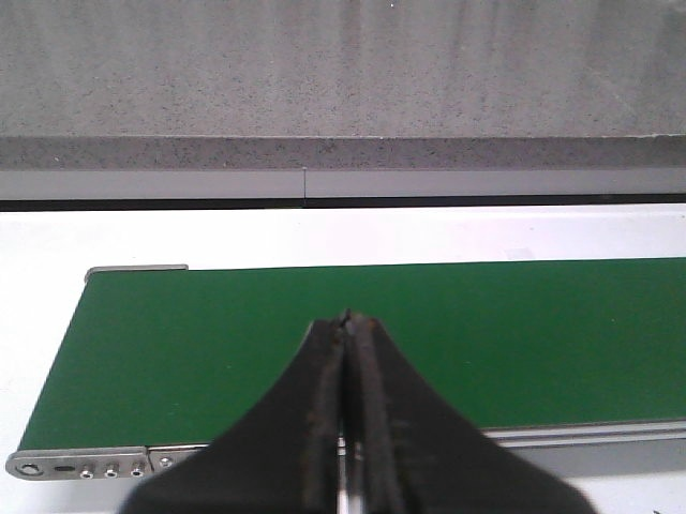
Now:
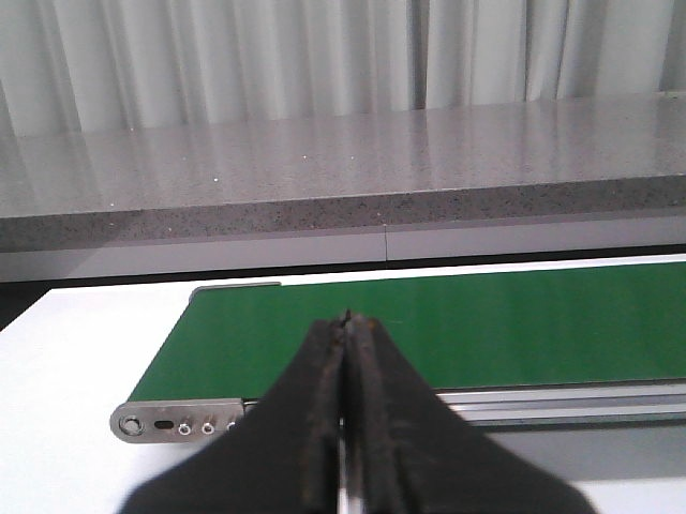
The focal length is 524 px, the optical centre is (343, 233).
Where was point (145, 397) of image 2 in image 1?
[40, 443]
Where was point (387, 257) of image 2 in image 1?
[305, 195]
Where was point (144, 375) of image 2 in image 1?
[38, 405]
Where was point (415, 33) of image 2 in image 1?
out of view
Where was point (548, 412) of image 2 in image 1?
hidden
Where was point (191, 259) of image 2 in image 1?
[85, 188]
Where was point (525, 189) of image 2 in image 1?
[452, 141]
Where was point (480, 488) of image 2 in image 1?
on the gripper
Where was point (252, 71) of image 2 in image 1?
out of view
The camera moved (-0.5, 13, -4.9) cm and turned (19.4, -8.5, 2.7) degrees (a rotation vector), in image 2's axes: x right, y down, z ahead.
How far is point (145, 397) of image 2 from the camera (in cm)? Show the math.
In image 1: (40, 443)
Lens distortion: small
Without the rotation = (40, 443) rotated by (-19.4, 8.5, -2.7) degrees = (98, 678)
Disparity in y = 678 - 397 = 281 px
Pixels from centre = 678 - 233 = 445 px
Depth = (focal length · move down - pixels from centre · move ahead) / disparity = (524 · 13 - 445 · (-4.9)) / 281 = (6812 - (-2180.5)) / 281 = 8992.5 / 281 = 32.0 cm
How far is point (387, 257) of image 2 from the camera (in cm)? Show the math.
In image 1: (305, 195)
Lens distortion: small
Without the rotation = (305, 195) rotated by (-19.4, 8.5, -2.7) degrees = (386, 376)
Disparity in y = 376 - 257 = 119 px
Pixels from centre = 376 - 233 = 143 px
Depth = (focal length · move down - pixels from centre · move ahead) / disparity = (524 · 13 - 143 · (-4.9)) / 119 = (6812 - (-700.7)) / 119 = 7512.7 / 119 = 63.1 cm
